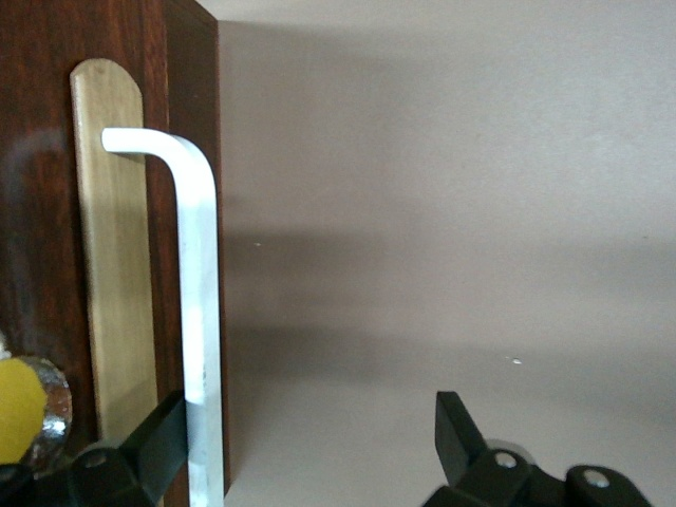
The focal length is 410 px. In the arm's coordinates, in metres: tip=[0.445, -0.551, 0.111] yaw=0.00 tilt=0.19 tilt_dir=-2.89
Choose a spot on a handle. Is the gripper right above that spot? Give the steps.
Handle: at (201, 295)
Going straight down, the gripper lands at: (359, 323)
Offset right in the picture ≈ -0.029 m
Offset up in the picture ≈ 0.054 m
Picture right, in the arm's axes = (cos(yaw), sin(yaw)) = (cos(0.00), sin(0.00)) = (1.000, 0.000)
Picture up, in the arm's axes = (-sin(yaw), cos(yaw)) = (0.000, 1.000)
Move = offset right * picture right + offset up * picture up = -0.029 * (1.000, 0.000) + 0.054 * (0.000, 1.000) = (-0.029, 0.054) m
Goal = tip + move = (0.445, -0.551) + (-0.029, 0.054) = (0.416, -0.497) m
Distance to move = sqrt((-0.029)^2 + 0.054^2) = 0.061 m
Lined up (within 0.02 m)? 0.061 >= 0.02, so no
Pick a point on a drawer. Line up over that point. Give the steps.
Drawer: at (180, 105)
Going straight down, the gripper lands at: (359, 323)
Offset right in the picture ≈ -0.084 m
Offset up in the picture ≈ 0.136 m
Picture right, in the arm's axes = (cos(yaw), sin(yaw)) = (cos(0.00), sin(0.00)) = (1.000, 0.000)
Picture up, in the arm's axes = (-sin(yaw), cos(yaw)) = (0.000, 1.000)
Move = offset right * picture right + offset up * picture up = -0.084 * (1.000, 0.000) + 0.136 * (0.000, 1.000) = (-0.084, 0.136) m
Goal = tip + move = (0.445, -0.551) + (-0.084, 0.136) = (0.361, -0.415) m
Distance to move = sqrt((-0.084)^2 + 0.136^2) = 0.160 m
Lined up before the move (within 0.02 m)? 0.160 >= 0.02, so no
